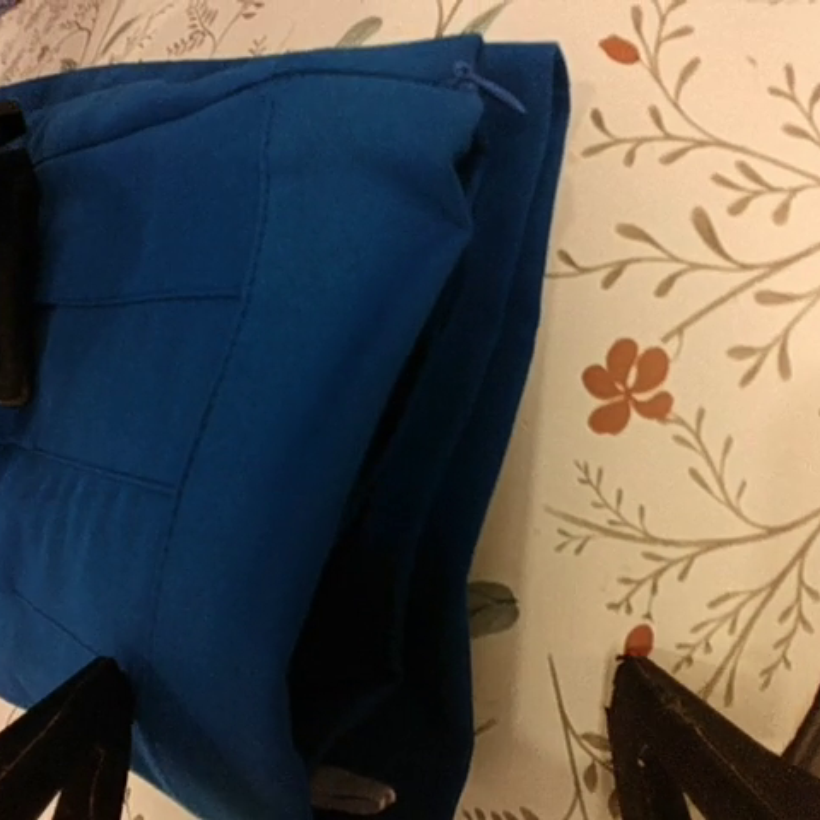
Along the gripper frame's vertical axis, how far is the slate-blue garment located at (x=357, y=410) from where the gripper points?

1.7 inches up

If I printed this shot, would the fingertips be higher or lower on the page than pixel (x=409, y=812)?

higher

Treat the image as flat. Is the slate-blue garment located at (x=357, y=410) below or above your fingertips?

above

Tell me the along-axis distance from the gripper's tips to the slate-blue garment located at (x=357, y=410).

1.0 inches

